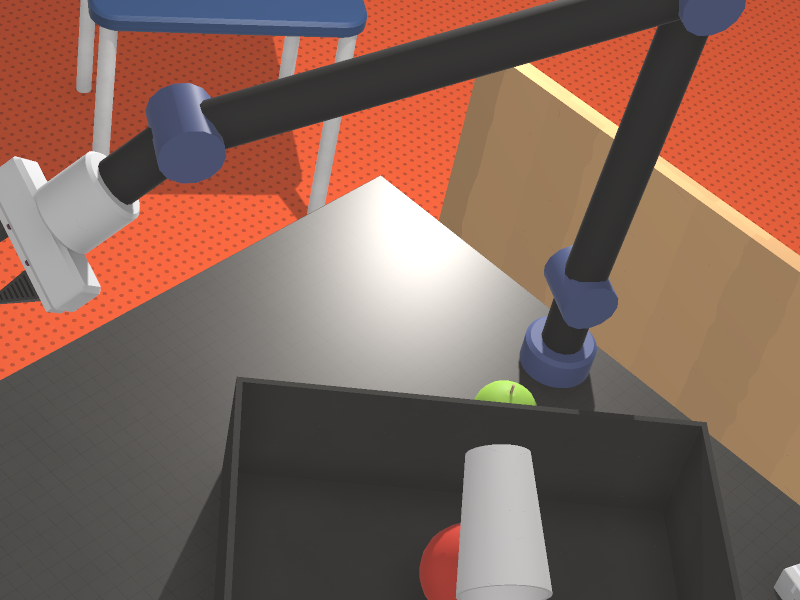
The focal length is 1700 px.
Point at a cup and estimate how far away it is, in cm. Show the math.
Location: (501, 528)
Edges: (461, 522), (541, 522)
Apparent size = 541 - 461 = 80 px
Physical size ≈ 6.2 cm
Distance from the camera = focal length · physical size / apparent size = 1700 · 6.2 / 80 = 131.8 cm
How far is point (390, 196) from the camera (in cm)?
176.2
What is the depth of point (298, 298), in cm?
163.4
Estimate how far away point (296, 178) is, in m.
3.109
